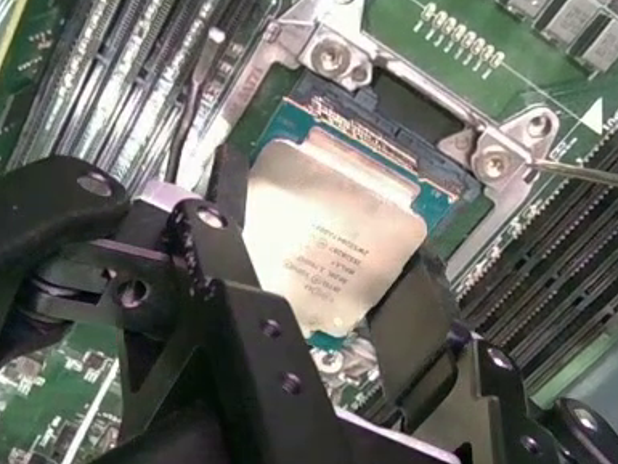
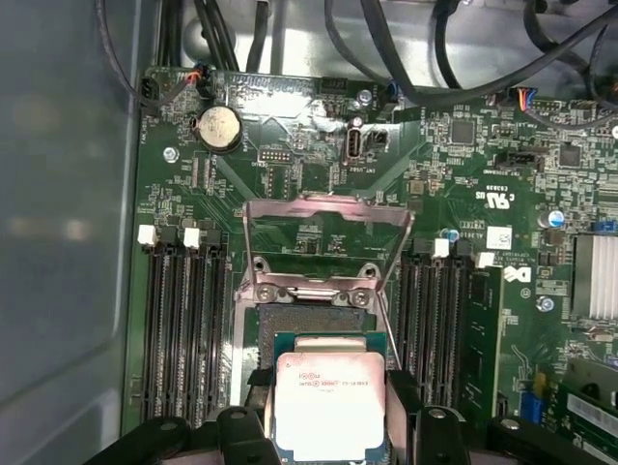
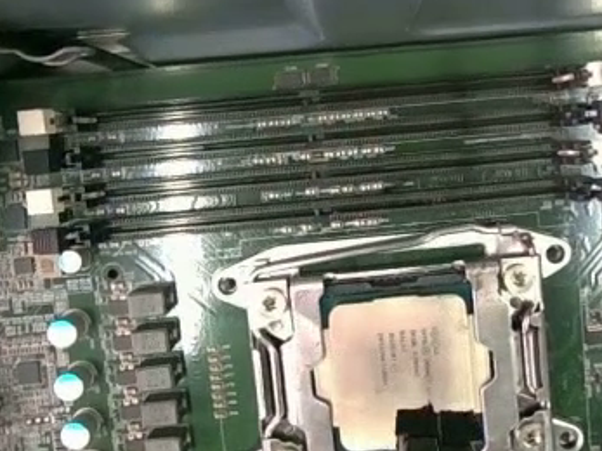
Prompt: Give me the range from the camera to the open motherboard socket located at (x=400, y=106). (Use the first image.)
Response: 15.2 cm

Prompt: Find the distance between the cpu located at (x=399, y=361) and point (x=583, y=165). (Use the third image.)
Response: 7.6 cm

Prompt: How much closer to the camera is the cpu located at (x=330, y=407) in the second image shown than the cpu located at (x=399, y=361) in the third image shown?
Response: 5.0 cm

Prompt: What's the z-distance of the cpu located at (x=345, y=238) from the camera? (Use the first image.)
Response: 14.6 cm

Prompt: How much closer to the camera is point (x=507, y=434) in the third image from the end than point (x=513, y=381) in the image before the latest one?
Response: 10.4 cm

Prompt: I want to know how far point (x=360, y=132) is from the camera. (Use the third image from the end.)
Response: 15.1 cm

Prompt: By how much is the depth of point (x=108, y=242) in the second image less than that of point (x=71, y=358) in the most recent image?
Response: 4.1 cm

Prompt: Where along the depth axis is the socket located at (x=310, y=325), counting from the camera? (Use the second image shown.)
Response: 18.7 cm

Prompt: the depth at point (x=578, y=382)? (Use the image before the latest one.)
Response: 16.7 cm

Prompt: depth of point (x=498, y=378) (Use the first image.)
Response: 11.3 cm

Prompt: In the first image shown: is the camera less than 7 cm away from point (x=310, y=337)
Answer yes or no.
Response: no

